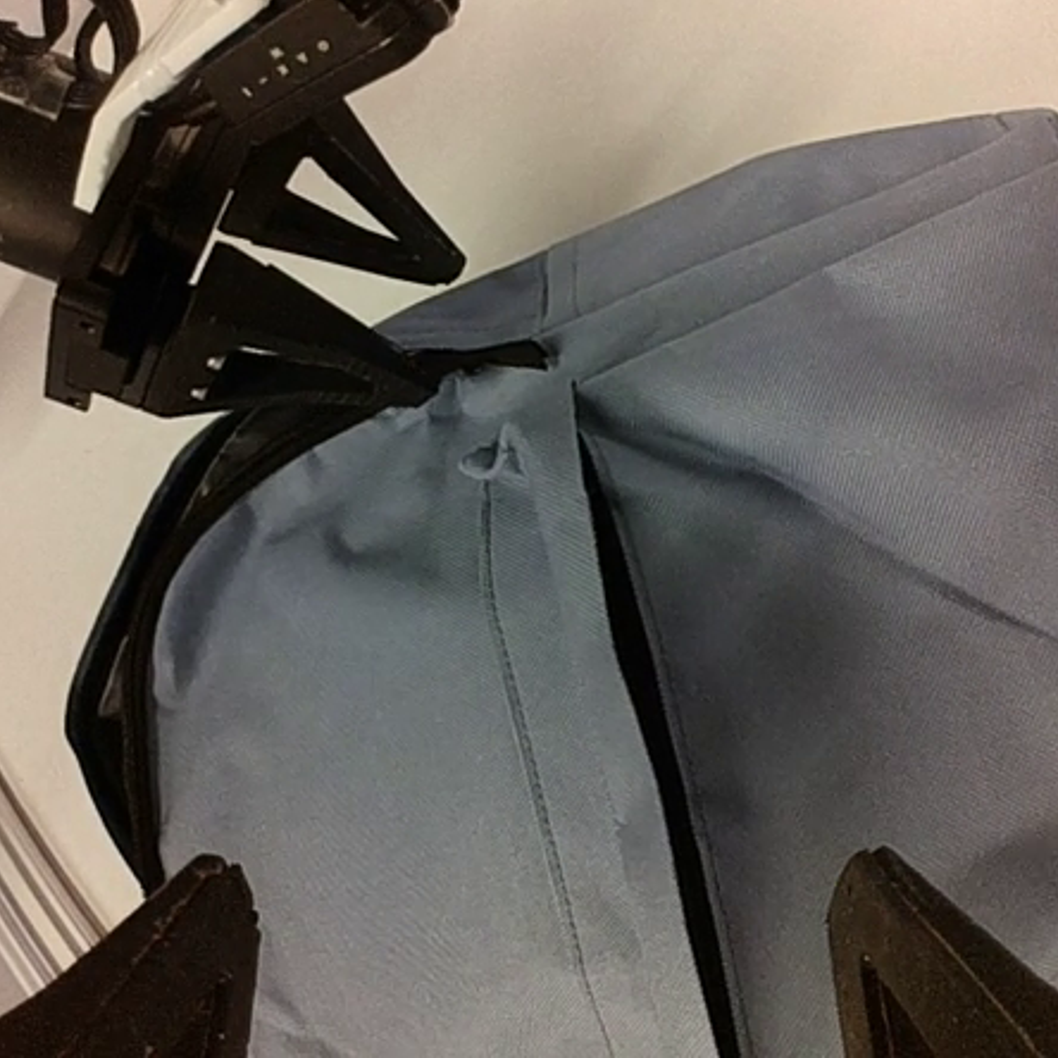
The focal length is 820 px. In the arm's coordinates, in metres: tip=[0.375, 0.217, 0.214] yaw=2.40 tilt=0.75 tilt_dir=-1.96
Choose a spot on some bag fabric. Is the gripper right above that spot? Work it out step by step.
Bag fabric: pixel (878, 534)
Spot straight below the gripper: (686, 792)
Error right in the image ≈ 0.047 m
Error up in the image ≈ 0.058 m
Image right, in the arm's axes = (cos(yaw), sin(yaw)) = (cos(2.40), sin(2.40)) = (-0.737, 0.675)
Image up, in the arm's axes = (-sin(yaw), cos(yaw)) = (-0.675, -0.737)
Move = error right × image right + error up × image up = 0.047 × (-0.737, 0.675) + 0.058 × (-0.675, -0.737) = (-0.074, -0.011) m
New position = tip + move = (0.375, 0.217) + (-0.074, -0.011) = (0.301, 0.206) m
Distance to move = √((-0.074)² + (-0.011)²) = 0.075 m
Lined up (within 0.02 m)? 0.075 ≥ 0.02, so no
